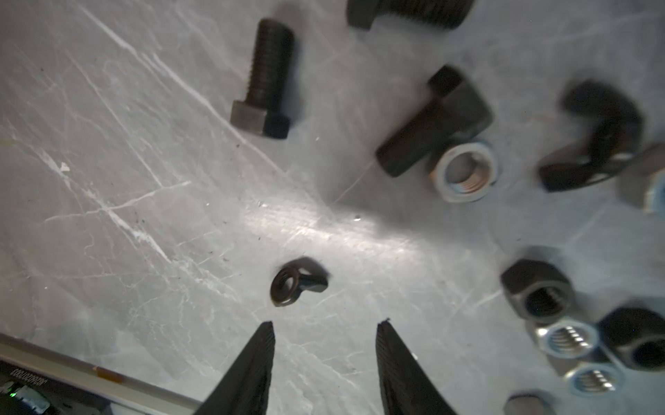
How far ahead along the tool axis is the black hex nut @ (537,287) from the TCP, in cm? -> 1.5
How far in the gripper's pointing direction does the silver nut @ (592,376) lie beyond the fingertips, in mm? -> 8
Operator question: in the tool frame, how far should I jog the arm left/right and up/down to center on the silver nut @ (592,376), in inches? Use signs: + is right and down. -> 5.3, 1.5
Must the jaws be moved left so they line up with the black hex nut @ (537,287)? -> no
